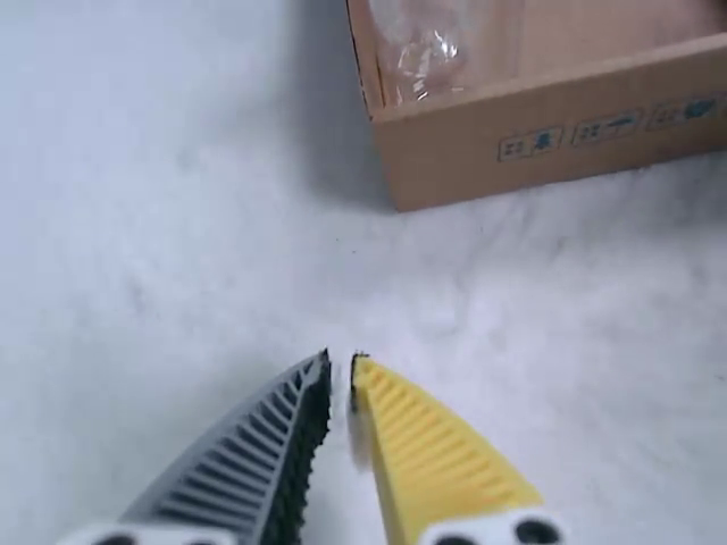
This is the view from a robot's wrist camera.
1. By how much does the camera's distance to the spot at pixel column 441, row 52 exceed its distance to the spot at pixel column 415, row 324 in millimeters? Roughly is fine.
approx. 31 millimetres
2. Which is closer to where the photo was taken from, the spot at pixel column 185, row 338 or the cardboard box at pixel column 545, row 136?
the cardboard box at pixel column 545, row 136
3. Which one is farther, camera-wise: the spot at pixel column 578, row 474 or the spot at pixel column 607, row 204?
the spot at pixel column 607, row 204
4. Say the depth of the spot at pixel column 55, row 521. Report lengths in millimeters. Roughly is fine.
approx. 168 millimetres
